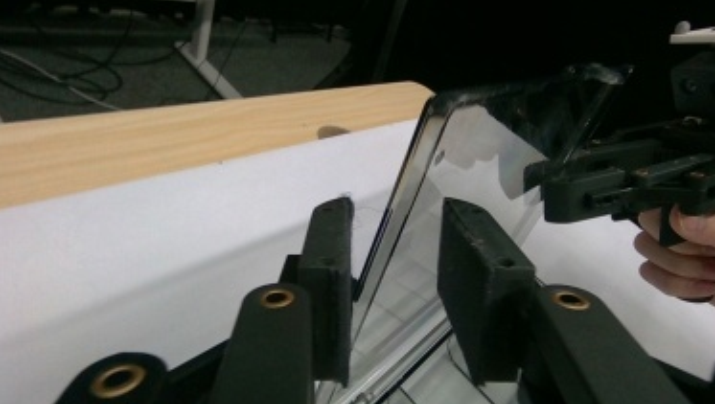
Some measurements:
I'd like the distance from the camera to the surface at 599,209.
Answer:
21.0 centimetres.
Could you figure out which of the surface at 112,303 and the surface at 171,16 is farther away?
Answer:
The surface at 171,16.
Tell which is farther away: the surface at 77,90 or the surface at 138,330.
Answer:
The surface at 77,90.
